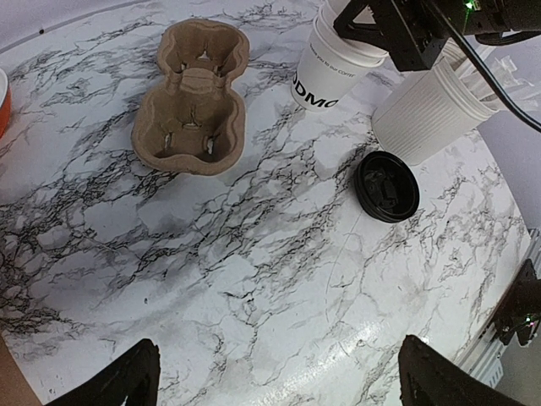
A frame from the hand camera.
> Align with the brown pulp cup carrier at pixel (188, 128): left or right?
left
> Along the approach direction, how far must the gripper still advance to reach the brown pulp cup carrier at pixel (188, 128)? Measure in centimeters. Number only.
23.8
